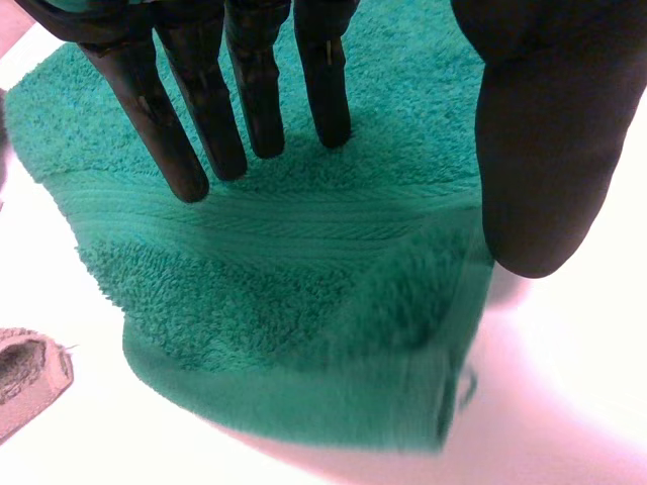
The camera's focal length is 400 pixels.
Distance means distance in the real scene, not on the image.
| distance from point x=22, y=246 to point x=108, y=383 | 14.2cm. |
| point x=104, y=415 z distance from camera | 16.0cm. |
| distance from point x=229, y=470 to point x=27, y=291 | 16.9cm. |
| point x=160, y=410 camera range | 15.4cm. |
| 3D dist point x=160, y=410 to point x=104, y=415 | 2.6cm. |
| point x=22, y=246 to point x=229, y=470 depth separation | 11.3cm. |
